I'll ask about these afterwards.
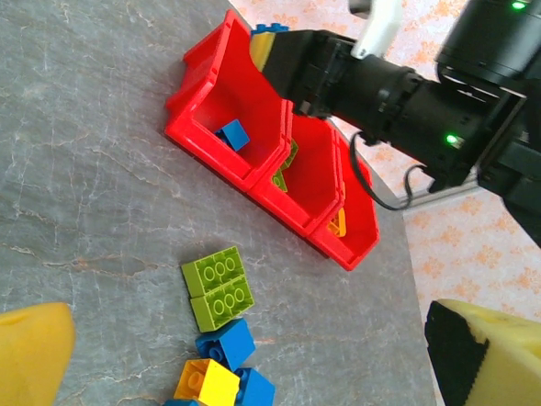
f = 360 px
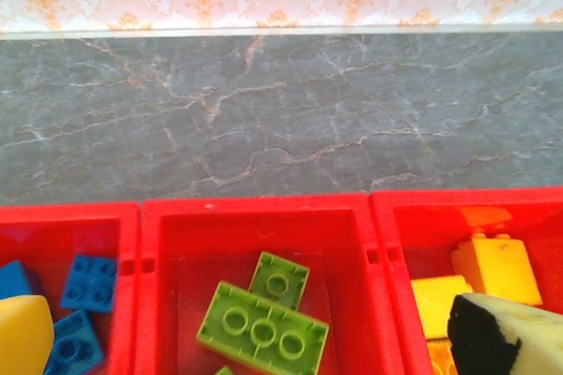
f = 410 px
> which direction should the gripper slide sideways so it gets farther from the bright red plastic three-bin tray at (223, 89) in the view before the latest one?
right
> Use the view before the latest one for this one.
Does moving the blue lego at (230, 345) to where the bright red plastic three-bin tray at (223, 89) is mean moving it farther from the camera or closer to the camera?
farther
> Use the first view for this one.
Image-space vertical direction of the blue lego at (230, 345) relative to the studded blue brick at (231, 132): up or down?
down
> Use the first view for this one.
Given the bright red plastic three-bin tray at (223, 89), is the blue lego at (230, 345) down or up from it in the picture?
down
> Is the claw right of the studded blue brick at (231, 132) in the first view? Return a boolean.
true
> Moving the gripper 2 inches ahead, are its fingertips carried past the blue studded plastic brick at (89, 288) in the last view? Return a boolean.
false
